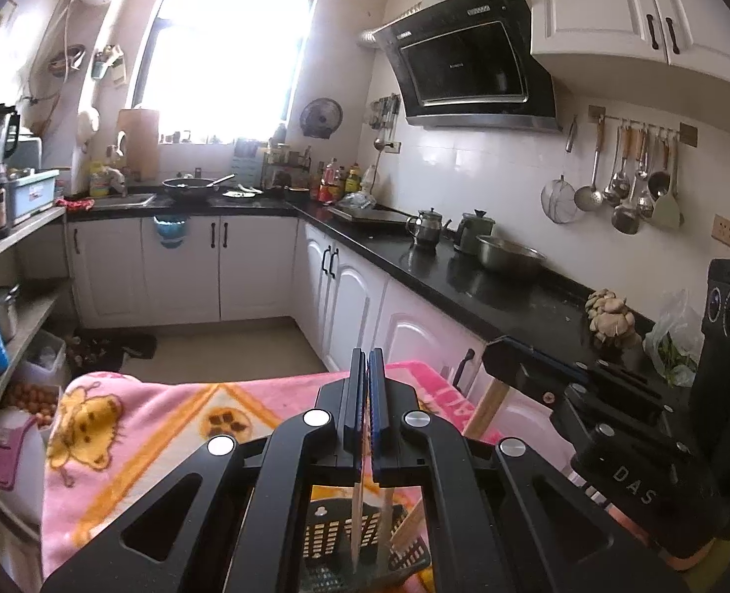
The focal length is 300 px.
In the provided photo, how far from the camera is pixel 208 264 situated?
4.526 feet

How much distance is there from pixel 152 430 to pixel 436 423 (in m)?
0.51

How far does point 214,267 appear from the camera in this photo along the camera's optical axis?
1406 mm

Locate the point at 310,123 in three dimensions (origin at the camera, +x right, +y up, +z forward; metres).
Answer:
(-0.367, 1.159, 1.794)

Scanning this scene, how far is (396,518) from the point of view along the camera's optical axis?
0.25 meters

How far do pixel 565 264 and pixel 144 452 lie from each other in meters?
1.25

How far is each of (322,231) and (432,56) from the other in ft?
3.17

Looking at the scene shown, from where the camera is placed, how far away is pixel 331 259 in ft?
4.05

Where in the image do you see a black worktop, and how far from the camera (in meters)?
(490, 288), 0.784 meters

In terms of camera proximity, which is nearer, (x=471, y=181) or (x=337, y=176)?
(x=471, y=181)

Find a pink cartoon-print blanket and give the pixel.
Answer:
(168, 416)

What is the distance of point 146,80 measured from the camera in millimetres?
1207

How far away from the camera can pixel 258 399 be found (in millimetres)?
513

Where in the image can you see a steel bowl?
[509,256]

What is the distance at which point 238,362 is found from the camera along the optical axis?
4.531ft

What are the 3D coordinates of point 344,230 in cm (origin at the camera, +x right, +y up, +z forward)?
(-7.8, 24.8, 112.9)

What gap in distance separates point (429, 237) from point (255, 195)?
106.8 centimetres

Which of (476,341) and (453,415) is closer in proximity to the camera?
(453,415)

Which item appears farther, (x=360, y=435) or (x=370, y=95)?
(x=370, y=95)

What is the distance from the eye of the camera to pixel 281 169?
1.79 metres

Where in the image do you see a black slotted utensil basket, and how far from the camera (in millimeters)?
(331, 540), 244 millimeters

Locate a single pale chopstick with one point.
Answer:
[356,525]
